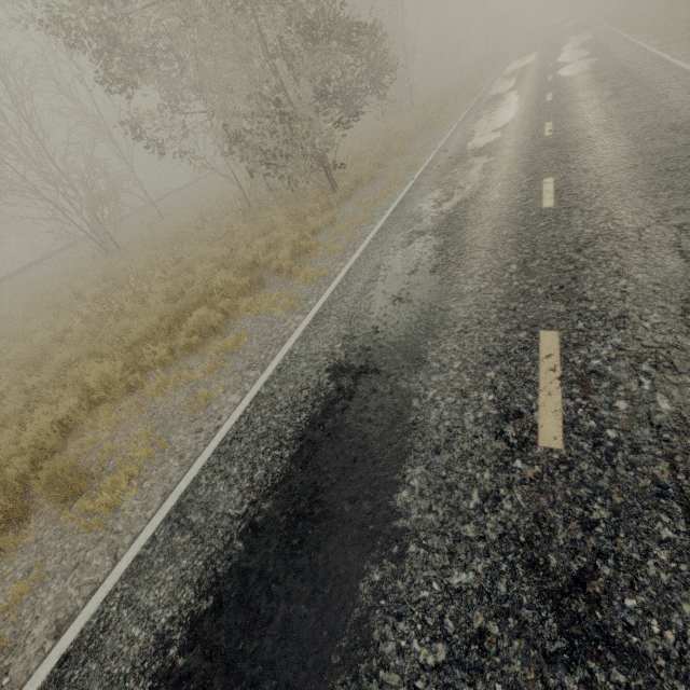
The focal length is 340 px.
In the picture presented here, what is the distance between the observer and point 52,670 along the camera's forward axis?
9.28ft

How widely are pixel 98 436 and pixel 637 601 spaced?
6.74 metres

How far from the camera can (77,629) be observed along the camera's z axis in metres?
3.03

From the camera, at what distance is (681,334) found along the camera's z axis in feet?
10.5

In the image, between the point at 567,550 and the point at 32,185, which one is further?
the point at 32,185

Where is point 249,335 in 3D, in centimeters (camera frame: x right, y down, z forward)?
(-183, -18, 662)

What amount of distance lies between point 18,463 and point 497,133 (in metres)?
14.6

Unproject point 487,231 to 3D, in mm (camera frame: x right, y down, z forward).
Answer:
(2526, -2012, 6102)

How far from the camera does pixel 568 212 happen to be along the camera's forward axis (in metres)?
5.64

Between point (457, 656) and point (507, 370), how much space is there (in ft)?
7.85

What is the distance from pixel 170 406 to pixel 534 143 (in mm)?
10656

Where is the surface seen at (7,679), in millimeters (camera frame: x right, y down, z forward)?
(-2981, 2953, 3043)

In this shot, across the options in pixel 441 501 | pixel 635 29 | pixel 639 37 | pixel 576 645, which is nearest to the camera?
pixel 576 645

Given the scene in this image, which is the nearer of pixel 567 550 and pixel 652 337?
pixel 567 550

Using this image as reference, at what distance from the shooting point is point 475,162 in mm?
9672

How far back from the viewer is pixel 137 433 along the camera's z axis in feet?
16.8

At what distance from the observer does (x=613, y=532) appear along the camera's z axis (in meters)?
2.22

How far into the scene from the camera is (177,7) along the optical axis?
9750 millimetres

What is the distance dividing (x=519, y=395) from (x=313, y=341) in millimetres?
3047

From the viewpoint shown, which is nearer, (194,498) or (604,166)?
(194,498)

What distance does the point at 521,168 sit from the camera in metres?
7.99

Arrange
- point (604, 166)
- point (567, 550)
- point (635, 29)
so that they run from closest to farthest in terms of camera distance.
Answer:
point (567, 550) → point (604, 166) → point (635, 29)
